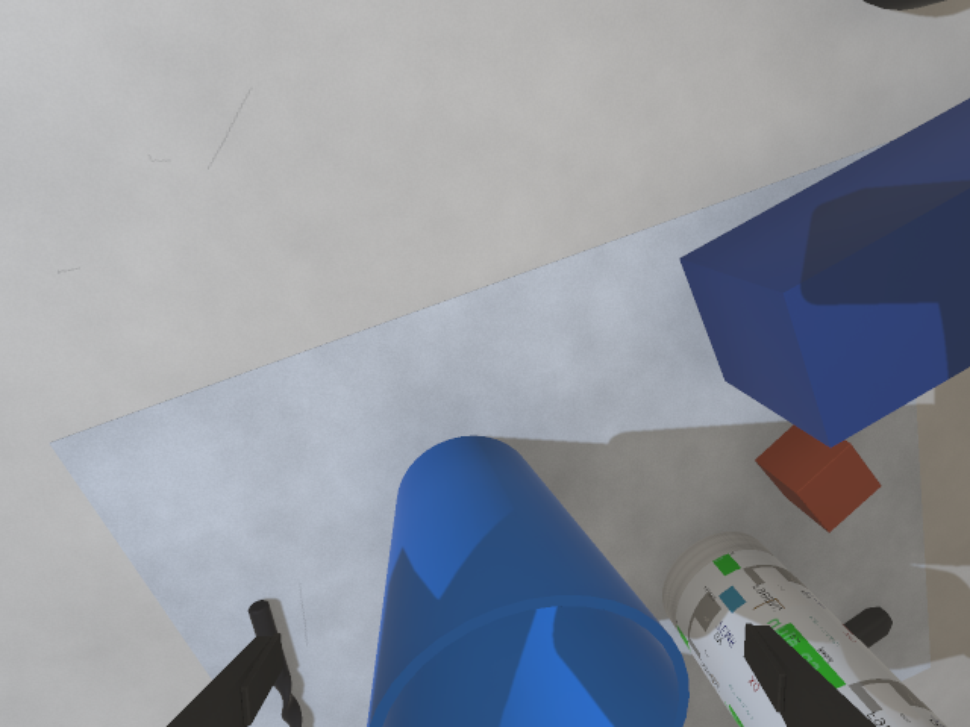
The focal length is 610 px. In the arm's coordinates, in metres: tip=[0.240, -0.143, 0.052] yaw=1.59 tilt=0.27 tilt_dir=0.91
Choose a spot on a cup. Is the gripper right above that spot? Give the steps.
Cup: at (491, 568)
Going straight down, the gripper lands at: (464, 477)
Gap right in the picture ~ -0.003 m
Gap up in the picture ~ 0.010 m (as if seen from straight overhead; perspective puts the point's pixel below the landing spot)
Picture right, in the arm's axes = (cos(yaw), sin(yaw)) = (cos(1.59), sin(1.59)) = (-0.019, 1.000)
Picture up, in the arm's axes = (-sin(yaw), cos(yaw)) = (-1.000, -0.019)
Move = gap right * picture right + gap up * picture up = -0.003 * (-0.019, 1.000) + 0.010 * (-1.000, -0.019) = (-0.010, -0.003) m
Target = tip + move = (0.240, -0.143) + (-0.010, -0.003) = (0.230, -0.146) m
Length of the move = sqrt((-0.010)**2 + (-0.003)**2) = 0.010 m
Lined up (within 0.02 m)? 0.010 < 0.02, so yes
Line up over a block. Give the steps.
Block: at (938, 247)
Going straight down, the gripper lands at: (464, 477)
Gap right in the picture ~ 0.147 m
Gap up in the picture ~ 0.079 m
Picture right, in the arm's axes = (cos(yaw), sin(yaw)) = (cos(1.59), sin(1.59)) = (-0.019, 1.000)
Picture up, in the arm's axes = (-sin(yaw), cos(yaw)) = (-1.000, -0.019)
Move = gap right * picture right + gap up * picture up = 0.147 * (-0.019, 1.000) + 0.079 * (-1.000, -0.019) = (-0.082, 0.145) m
Target = tip + move = (0.240, -0.143) + (-0.082, 0.145) = (0.158, 0.002) m
Length of the move = sqrt((-0.082)**2 + 0.145**2) = 0.167 m
Already lined up (within 0.02 m)? 0.167 >= 0.02, so no
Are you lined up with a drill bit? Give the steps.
Drill bit: at (284, 683)
Going straight down, the gripper lands at: (464, 477)
Gap right in the picture ~ -0.076 m
Gap up in the picture ~ -0.104 m
Picture right, in the arm's axes = (cos(yaw), sin(yaw)) = (cos(1.59), sin(1.59)) = (-0.019, 1.000)
Picture up, in the arm's axes = (-sin(yaw), cos(yaw)) = (-1.000, -0.019)
Move = gap right * picture right + gap up * picture up = -0.076 * (-0.019, 1.000) + (-0.104) * (-1.000, -0.019) = (0.105, -0.074) m
Target = tip + move = (0.240, -0.143) + (0.105, -0.074) = (0.345, -0.217) m
Length of the move = sqrt(0.105**2 + (-0.074)**2) = 0.128 m
Lined up (within 0.02 m)? 0.128 >= 0.02, so no
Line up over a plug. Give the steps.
Plug: at (870, 626)
Going straight down, the gripper lands at: (464, 477)
Gap right in the picture ~ 0.217 m
Gap up in the picture ~ -0.131 m
Picture right, in the arm's axes = (cos(yaw), sin(yaw)) = (cos(1.59), sin(1.59)) = (-0.019, 1.000)
Picture up, in the arm's axes = (-sin(yaw), cos(yaw)) = (-1.000, -0.019)
Move = gap right * picture right + gap up * picture up = 0.217 * (-0.019, 1.000) + (-0.131) * (-1.000, -0.019) = (0.127, 0.219) m
Target = tip + move = (0.240, -0.143) + (0.127, 0.219) = (0.367, 0.076) m
Length of the move = sqrt(0.127**2 + 0.219**2) = 0.253 m
Already lined up (within 0.02 m)? 0.253 >= 0.02, so no
